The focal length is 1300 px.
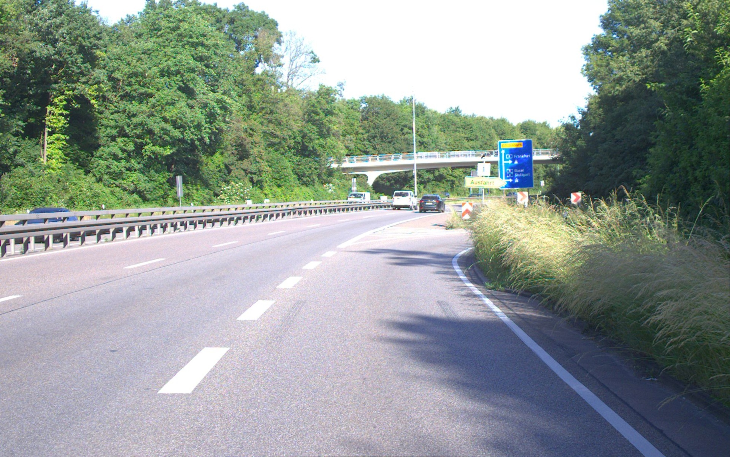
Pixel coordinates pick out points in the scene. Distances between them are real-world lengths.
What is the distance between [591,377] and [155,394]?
3.75m

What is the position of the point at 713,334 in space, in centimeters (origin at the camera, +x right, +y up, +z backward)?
(226, -70, -836)

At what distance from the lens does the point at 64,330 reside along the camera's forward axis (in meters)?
14.5

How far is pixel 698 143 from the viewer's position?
95.6ft

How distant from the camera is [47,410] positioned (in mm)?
9264

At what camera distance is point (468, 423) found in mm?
8876

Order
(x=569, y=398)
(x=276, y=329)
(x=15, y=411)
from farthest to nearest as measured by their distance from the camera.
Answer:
(x=276, y=329) → (x=569, y=398) → (x=15, y=411)

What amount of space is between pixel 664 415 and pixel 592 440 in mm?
1267

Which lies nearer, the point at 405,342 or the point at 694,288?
the point at 694,288

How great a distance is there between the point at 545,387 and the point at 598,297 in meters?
1.67

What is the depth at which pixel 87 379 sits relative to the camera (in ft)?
35.8

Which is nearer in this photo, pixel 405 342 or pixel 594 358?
pixel 594 358

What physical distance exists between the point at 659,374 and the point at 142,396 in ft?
14.7

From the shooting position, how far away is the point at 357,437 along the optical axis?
327 inches

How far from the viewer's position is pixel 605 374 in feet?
37.3

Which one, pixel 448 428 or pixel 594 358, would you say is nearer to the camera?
pixel 448 428

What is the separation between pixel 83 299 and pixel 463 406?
10.3m

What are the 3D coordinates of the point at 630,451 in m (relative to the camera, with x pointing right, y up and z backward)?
(1.63, -1.37, -7.92)

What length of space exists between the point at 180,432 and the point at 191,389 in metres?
1.82

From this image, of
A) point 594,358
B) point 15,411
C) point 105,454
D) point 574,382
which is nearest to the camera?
point 105,454

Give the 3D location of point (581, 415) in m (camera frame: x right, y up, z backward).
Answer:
(1.54, -1.34, -9.18)

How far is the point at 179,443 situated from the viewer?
8.00m

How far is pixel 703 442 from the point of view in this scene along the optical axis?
8.28 m
